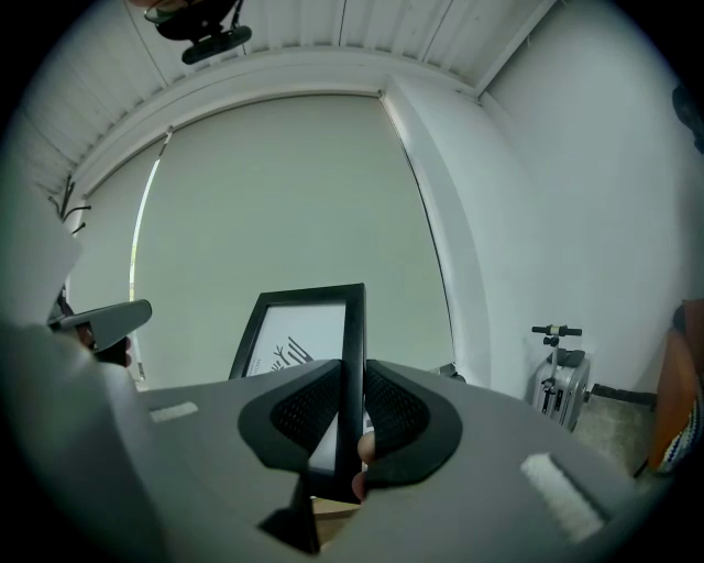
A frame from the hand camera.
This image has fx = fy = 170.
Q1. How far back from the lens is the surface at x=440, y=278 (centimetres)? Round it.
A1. 74cm.

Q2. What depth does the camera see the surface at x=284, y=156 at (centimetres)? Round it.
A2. 71cm.

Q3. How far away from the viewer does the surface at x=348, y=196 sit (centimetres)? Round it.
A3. 73cm.

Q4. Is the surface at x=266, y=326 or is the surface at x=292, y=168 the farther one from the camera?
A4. The surface at x=292, y=168.

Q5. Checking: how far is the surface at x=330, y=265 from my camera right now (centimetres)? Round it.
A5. 67cm.

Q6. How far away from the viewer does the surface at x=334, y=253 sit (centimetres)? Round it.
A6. 68cm.

